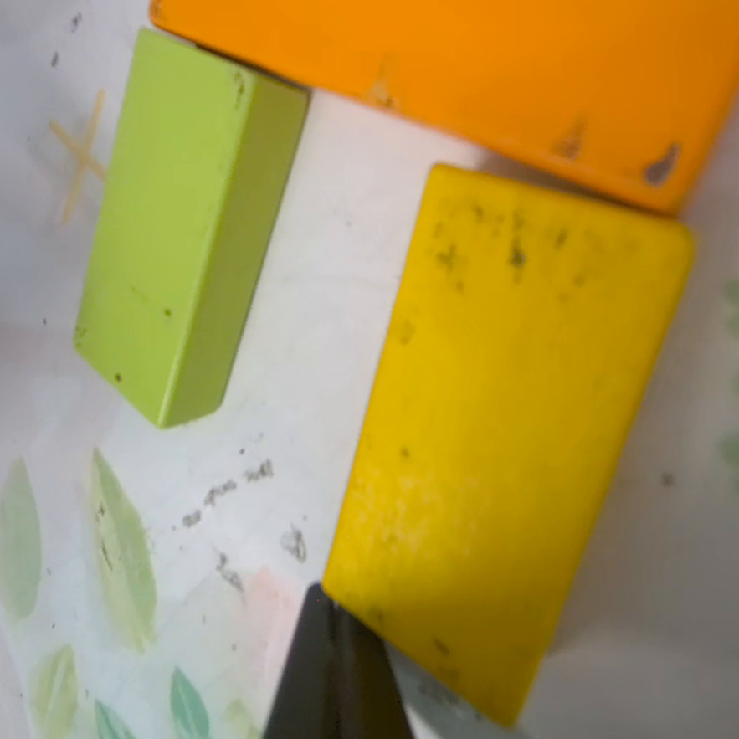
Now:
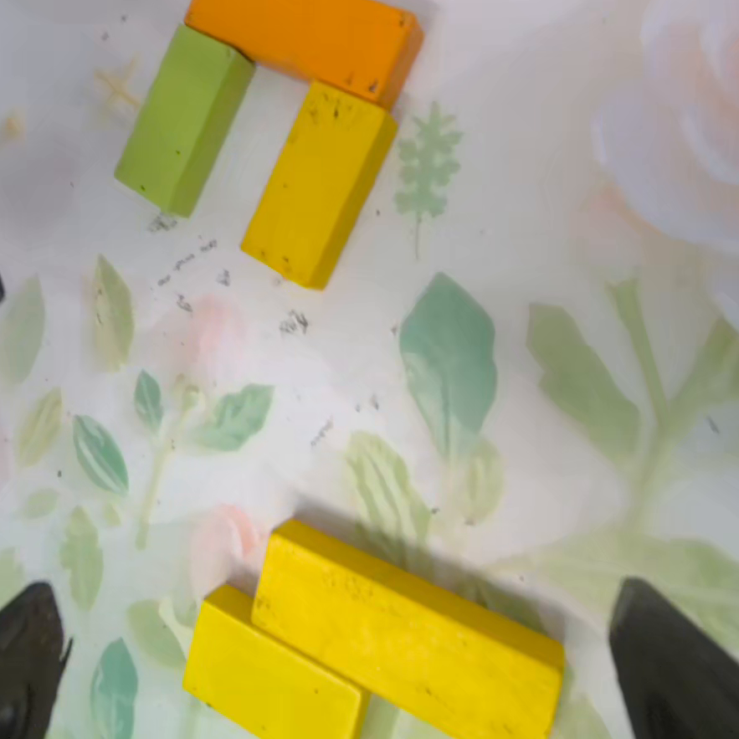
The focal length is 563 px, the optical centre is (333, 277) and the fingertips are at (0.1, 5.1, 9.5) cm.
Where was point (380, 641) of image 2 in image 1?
out of view
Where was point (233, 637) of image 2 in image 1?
out of view
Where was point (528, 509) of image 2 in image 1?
out of view
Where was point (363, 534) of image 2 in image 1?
out of view
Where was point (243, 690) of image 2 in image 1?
out of view
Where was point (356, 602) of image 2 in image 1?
out of view
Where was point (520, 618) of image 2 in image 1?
out of view
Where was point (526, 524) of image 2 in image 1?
out of view
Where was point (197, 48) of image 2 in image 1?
[177, 78]
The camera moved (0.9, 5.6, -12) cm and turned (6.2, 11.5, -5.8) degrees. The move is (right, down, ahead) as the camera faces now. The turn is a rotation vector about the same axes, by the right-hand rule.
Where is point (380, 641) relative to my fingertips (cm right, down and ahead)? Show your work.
Same point in image 1: out of view, so can't triangulate
Depth by eye ≈ 17.0 cm
Right of the camera ≈ 1.4 cm
Down from the camera ≈ 10.2 cm
Offset = (right, down, depth) - fingertips = (1.4, 10.2, 17.0) - (0.1, 5.1, 9.5) = (1.3, 5.1, 7.5) cm
Would the fingertips close on that exact spot? no
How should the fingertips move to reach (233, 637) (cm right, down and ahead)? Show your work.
Same point in image 1: out of view, so can't triangulate
Depth by eye ≈ 19.1 cm
Right of the camera ≈ -3.4 cm
Down from the camera ≈ 11.4 cm
Offset = (right, down, depth) - fingertips = (-3.4, 11.4, 19.1) - (0.1, 5.1, 9.5) = (-3.5, 6.3, 9.6) cm
Would the fingertips close on that exact spot? no
